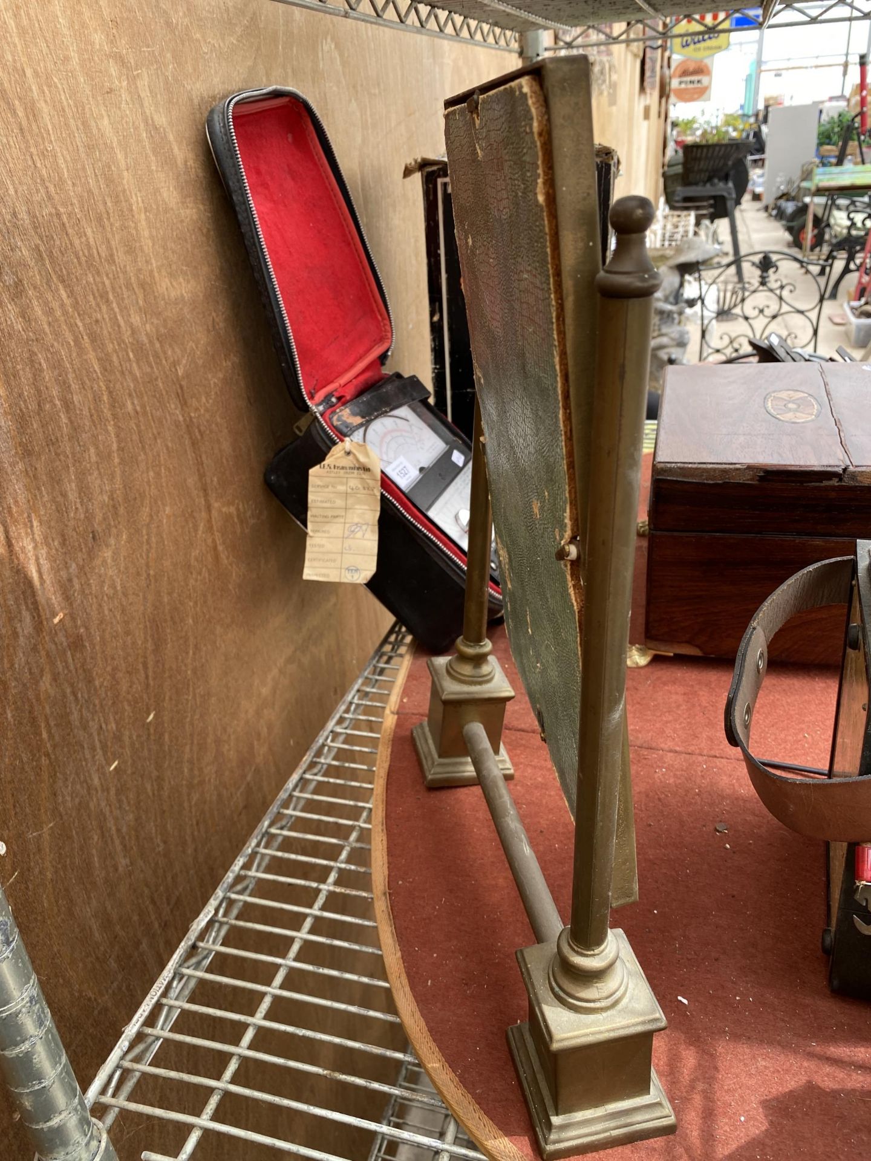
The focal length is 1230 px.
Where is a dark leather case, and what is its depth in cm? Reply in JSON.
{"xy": [337, 344], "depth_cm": 73.8}
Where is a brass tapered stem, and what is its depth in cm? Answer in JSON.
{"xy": [610, 563], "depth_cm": 41.5}
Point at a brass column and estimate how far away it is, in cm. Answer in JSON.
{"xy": [593, 957], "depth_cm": 46.9}
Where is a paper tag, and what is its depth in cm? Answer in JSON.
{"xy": [344, 516], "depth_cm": 70.3}
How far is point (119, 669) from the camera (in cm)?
59.3
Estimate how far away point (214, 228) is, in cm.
63.7
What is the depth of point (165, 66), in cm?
58.8
